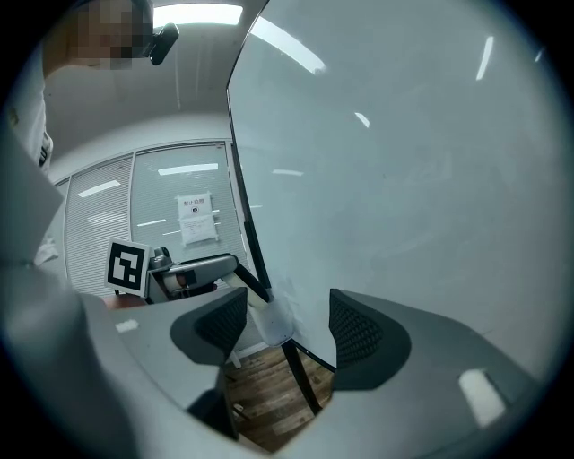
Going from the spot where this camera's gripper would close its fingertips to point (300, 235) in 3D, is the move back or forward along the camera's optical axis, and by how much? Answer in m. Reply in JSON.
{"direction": "forward", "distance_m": 0.076}

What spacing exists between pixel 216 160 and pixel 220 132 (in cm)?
44.0

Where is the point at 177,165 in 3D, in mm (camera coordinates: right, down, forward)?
(-1147, -647, 1117)

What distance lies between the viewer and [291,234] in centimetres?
19.9

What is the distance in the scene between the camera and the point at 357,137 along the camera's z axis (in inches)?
3.72

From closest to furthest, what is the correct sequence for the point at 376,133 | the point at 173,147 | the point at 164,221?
the point at 376,133 < the point at 164,221 < the point at 173,147

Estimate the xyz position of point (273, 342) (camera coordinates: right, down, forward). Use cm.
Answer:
(-2.6, 22.0, 21.1)

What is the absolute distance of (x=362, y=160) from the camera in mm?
97

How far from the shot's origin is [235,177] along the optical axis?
1.373 m

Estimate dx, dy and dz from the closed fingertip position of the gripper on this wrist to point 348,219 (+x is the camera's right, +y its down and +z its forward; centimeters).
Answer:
(6.4, -6.1, 1.4)

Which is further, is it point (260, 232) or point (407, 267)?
point (260, 232)

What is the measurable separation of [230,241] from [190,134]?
1.370 meters

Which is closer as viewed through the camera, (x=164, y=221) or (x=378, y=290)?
(x=378, y=290)

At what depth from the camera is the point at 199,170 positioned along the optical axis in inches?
47.98

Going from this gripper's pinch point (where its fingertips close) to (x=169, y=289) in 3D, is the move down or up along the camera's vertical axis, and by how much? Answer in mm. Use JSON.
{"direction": "down", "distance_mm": 31}

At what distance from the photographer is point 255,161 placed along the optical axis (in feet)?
0.841

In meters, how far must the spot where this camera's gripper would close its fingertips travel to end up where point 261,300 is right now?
0.140

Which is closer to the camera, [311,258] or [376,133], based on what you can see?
[376,133]

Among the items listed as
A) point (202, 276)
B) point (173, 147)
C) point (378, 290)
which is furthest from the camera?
point (173, 147)

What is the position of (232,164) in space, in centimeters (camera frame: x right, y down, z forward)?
(-60.6, -70.3, 138.2)

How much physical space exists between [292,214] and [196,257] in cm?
124.0

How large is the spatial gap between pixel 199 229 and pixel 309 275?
1.257m

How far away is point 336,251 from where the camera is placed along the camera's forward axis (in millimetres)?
138

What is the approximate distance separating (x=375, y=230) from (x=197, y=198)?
144.0cm

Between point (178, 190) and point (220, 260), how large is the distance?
139.3 cm

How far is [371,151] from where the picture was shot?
89 mm

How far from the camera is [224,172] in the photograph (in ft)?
4.391
